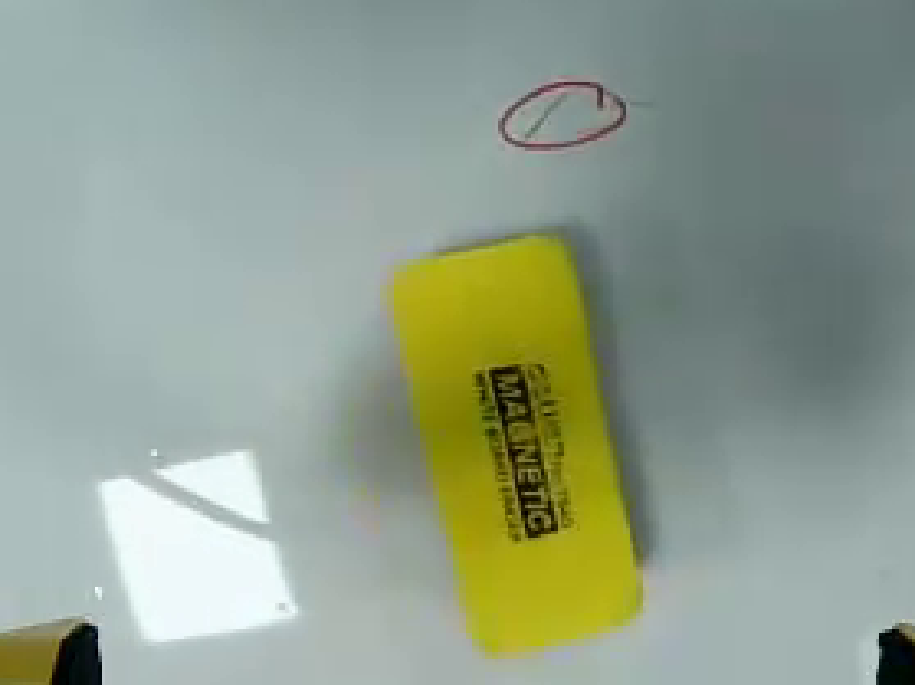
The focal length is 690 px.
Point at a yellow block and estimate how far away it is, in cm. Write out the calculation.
Pixel: (490, 322)
Edges: (476, 251), (558, 639)
Span in the image = sqrt((558 - 476)^2 + (639 - 251)^2) = 397 px
Actual span: about 10.6 cm
Depth = focal length * actual span / span in the image = 690 * 10.6 / 397 = 18.4 cm
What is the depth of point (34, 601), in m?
0.188
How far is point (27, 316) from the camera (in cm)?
19.2
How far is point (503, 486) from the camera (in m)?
0.174
